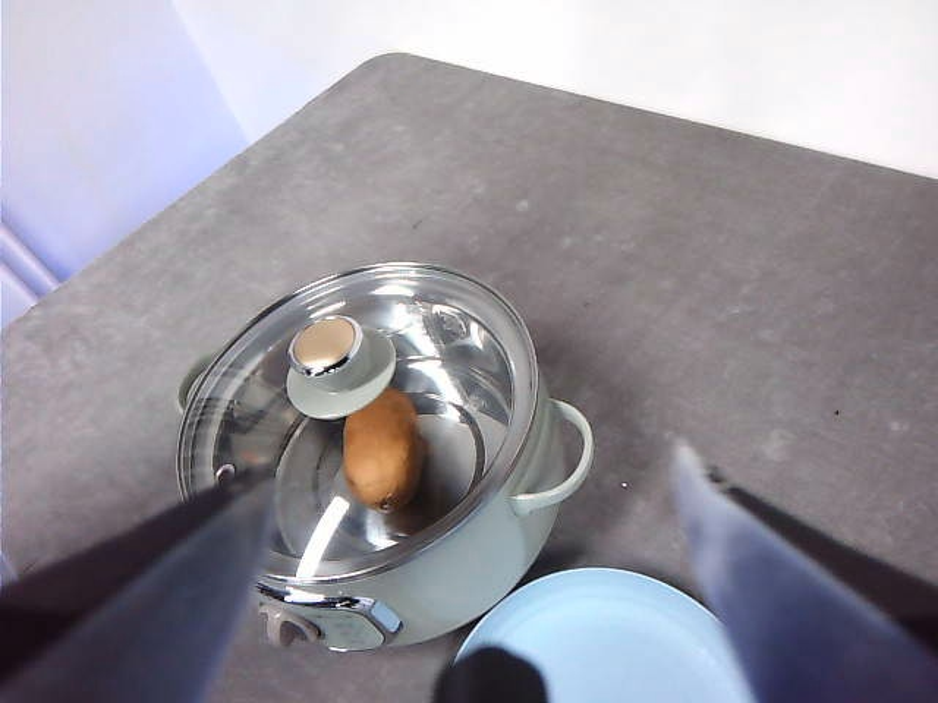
Would you say the lid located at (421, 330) or the potato is closer to the gripper's fingertips? Answer: the potato
How should the plate located at (617, 636) be displaced, using the camera's left/right, up/down and forward/back directions, so that it sits where the potato located at (386, 450) is? Measure in inches. Answer: left by 5.9 inches, then up by 4.7 inches, then forward by 0.2 inches
